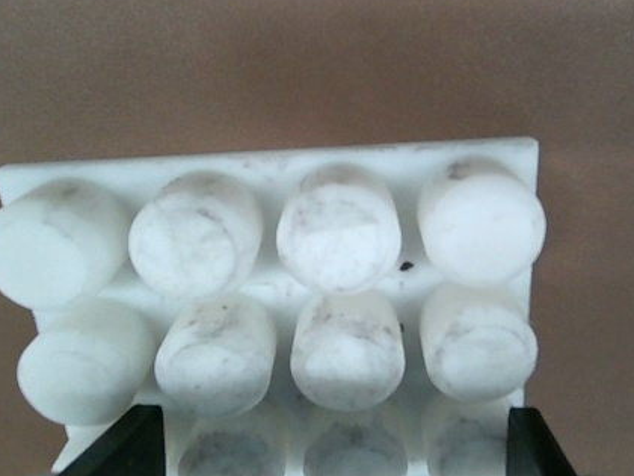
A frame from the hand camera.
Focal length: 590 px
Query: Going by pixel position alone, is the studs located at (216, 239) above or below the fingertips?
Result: In the camera image, the studs located at (216, 239) is above the fingertips.
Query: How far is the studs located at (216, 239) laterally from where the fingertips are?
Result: Close to 0.9 in to the left.
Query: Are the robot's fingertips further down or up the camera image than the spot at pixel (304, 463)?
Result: The robot's fingertips are further up in the camera image.
